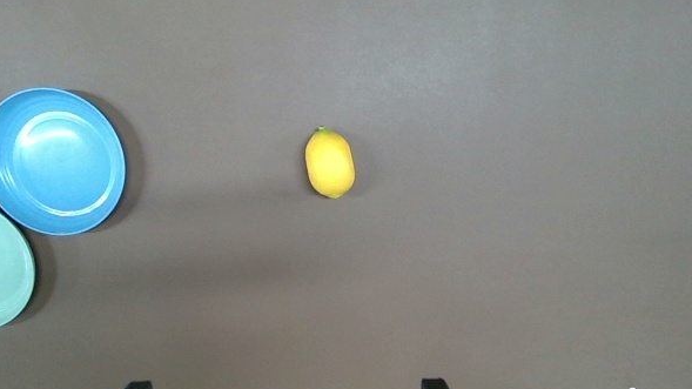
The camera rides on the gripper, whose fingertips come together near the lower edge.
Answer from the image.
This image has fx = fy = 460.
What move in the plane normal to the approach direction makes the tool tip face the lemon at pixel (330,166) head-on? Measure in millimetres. To face the lemon at pixel (330,166) head-on, the hand should translate 29mm to the right and 80mm up.
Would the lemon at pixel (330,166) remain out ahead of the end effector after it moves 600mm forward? Nope
